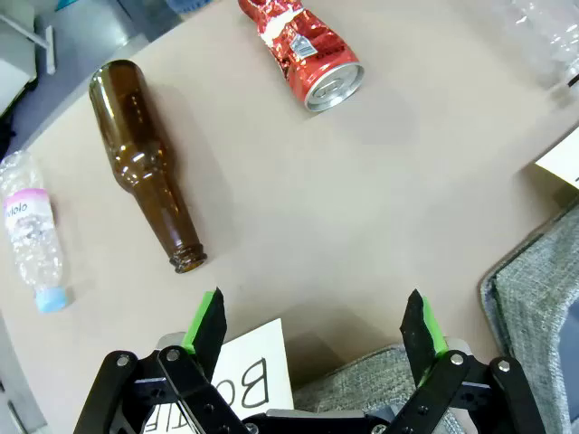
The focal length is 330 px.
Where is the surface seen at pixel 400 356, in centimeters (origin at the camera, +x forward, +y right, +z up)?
(20.4, 7.6, -9.3)

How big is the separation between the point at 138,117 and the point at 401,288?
0.241m

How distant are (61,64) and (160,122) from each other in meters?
1.532

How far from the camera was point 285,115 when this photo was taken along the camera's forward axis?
0.844 feet

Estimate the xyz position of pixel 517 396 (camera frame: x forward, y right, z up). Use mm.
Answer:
(68, 65, -50)

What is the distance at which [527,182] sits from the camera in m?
0.220

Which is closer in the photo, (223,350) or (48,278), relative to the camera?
(223,350)

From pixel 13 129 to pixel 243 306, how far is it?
1.822 meters

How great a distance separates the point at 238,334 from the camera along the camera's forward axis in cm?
24.8

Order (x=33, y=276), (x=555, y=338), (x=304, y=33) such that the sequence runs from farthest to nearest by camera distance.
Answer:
(x=33, y=276) → (x=304, y=33) → (x=555, y=338)

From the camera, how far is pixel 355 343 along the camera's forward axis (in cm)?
23.3

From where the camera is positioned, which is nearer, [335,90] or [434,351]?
[434,351]

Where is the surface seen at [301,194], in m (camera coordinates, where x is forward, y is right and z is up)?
(0.249, 0.009, 0.021)

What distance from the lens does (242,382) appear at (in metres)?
0.193

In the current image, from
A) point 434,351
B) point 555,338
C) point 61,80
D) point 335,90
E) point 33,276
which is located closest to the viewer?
point 434,351

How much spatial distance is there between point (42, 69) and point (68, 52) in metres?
0.202

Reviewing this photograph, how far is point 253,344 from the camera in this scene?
0.218 meters

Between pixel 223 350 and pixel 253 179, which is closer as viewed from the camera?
pixel 223 350

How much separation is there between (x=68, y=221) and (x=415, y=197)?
0.329 metres

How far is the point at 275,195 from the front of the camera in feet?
0.829

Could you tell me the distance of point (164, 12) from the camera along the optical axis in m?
1.115

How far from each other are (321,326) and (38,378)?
0.351 m

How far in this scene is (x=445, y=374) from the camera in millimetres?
81
